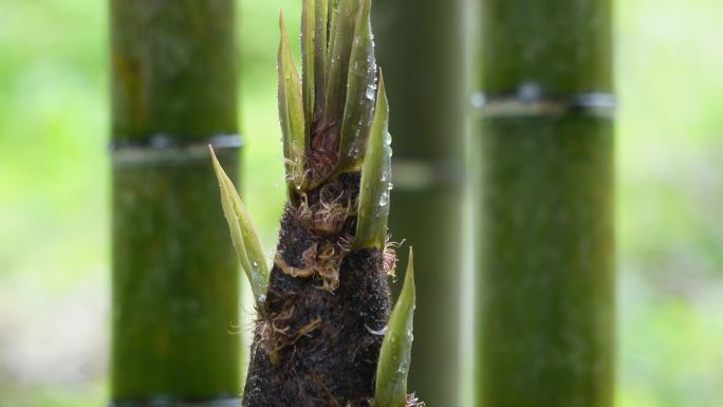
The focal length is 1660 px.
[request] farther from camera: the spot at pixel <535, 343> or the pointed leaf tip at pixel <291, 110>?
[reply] The spot at pixel <535, 343>
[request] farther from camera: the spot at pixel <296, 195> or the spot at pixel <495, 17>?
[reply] The spot at pixel <495, 17>
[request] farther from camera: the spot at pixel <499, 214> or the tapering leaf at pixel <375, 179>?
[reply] The spot at pixel <499, 214>
